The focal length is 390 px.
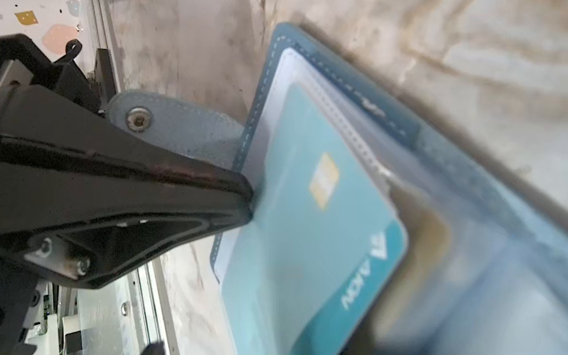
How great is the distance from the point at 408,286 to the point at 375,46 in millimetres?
51

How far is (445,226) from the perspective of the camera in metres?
0.073

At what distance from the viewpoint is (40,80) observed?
0.142 metres

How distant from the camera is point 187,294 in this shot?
0.678 ft

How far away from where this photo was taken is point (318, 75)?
3.97 inches

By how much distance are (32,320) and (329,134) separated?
0.134m

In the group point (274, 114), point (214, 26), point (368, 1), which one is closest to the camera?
point (368, 1)

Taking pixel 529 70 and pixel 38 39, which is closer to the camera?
pixel 529 70

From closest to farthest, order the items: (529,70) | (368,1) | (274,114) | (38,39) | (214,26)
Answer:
1. (529,70)
2. (368,1)
3. (274,114)
4. (214,26)
5. (38,39)

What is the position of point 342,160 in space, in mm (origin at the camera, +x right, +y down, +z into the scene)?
(12, -4, 86)

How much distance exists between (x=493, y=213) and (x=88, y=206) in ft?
0.322

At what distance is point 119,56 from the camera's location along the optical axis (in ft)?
1.059

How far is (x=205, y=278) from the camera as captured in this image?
18.7cm

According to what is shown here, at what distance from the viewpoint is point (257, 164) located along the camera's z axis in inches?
4.85

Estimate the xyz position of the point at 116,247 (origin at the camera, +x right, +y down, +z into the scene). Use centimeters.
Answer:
(-6.3, 2.4, 14.1)

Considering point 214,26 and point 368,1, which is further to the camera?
point 214,26

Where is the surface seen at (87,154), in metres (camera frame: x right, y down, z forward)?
(-0.060, -0.007, 0.110)

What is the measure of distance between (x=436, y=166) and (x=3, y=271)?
133 millimetres

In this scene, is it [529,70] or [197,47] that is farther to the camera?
[197,47]

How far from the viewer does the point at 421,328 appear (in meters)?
0.078

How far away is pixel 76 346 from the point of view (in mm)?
639

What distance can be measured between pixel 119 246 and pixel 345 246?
9.4 centimetres

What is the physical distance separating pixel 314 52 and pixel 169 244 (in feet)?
0.263
